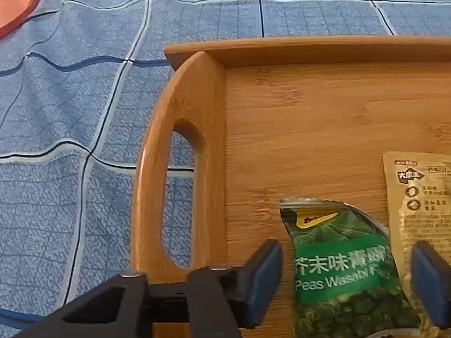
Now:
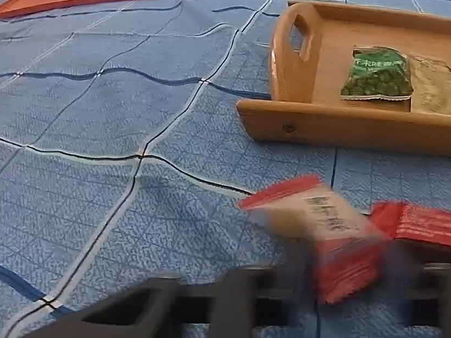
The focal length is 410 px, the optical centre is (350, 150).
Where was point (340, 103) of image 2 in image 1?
out of view
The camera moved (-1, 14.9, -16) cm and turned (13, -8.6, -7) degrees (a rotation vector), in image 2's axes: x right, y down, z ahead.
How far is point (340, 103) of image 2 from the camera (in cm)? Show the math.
Match in image 1: out of view, so can't triangulate
Depth ≈ 28.8 cm
